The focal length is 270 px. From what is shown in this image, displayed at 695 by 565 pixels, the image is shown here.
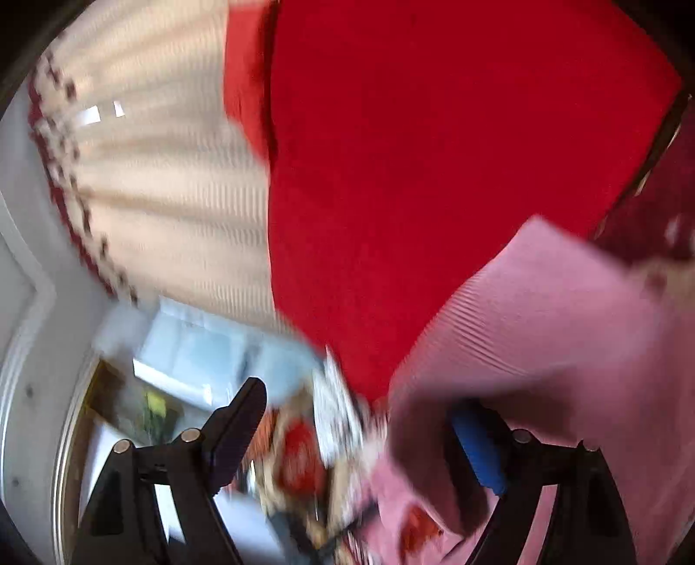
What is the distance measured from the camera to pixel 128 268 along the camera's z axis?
126.5cm

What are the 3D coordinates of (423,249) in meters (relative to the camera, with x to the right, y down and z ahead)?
(0.100, -0.079, 0.363)

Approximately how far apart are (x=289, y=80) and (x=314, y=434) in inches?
41.80

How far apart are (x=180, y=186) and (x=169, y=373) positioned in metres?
1.038

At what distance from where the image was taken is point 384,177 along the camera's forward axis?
0.338 meters

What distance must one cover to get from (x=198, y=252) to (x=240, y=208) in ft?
1.242

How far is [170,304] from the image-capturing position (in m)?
1.388

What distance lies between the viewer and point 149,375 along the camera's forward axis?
4.048 ft

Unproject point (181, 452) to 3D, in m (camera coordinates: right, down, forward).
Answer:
(-0.053, 0.045, 0.061)

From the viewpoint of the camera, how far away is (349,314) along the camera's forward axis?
634 millimetres

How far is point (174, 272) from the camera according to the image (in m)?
1.209

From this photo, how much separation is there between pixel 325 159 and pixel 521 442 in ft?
1.457

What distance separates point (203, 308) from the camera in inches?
56.06

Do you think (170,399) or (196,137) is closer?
(196,137)

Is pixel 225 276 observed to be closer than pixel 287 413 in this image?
No

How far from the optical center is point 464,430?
0.276 ft

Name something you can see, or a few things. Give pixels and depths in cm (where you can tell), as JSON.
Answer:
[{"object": "pink garment", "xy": [564, 330]}, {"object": "cream curtain", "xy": [152, 183], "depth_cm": 76.9}, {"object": "red blanket", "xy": [434, 152], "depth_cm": 26.1}]

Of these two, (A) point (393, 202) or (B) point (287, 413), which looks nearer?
(A) point (393, 202)
